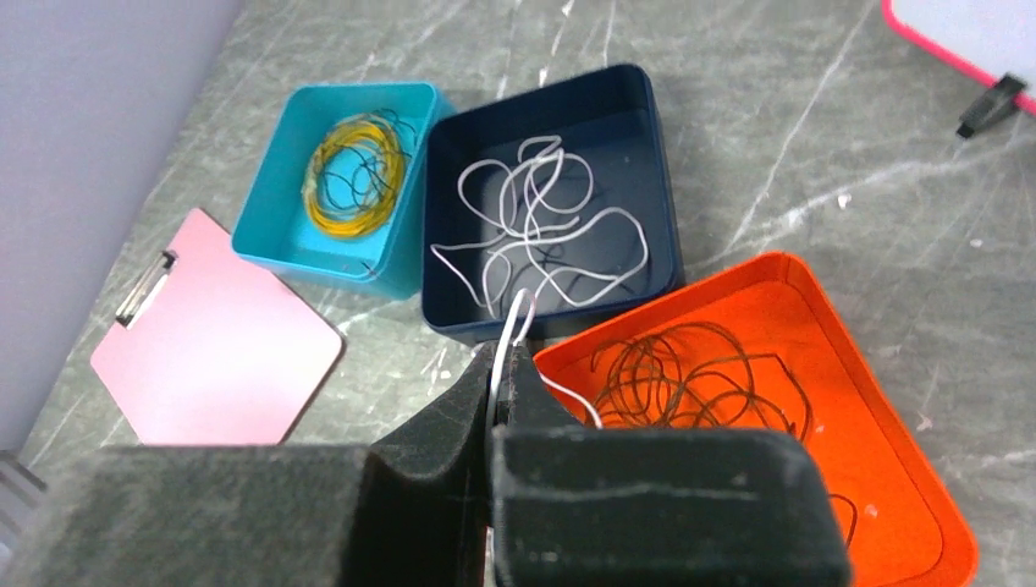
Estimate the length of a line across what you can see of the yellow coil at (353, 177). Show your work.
Physical size ~ 13.3 cm
Edge pixels: (334, 236), (375, 114)
Apparent size = sqrt((375 - 334)**2 + (236 - 114)**2) = 129 px
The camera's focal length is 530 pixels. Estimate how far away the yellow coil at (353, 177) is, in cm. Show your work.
Depth = focal length * physical size / apparent size = 530 * 13.3 / 129 = 54.6 cm
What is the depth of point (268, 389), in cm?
49.2
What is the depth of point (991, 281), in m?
0.310
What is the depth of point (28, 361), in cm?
61.3
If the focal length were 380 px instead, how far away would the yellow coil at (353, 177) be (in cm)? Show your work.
Depth = focal length * physical size / apparent size = 380 * 13.3 / 129 = 39.2 cm
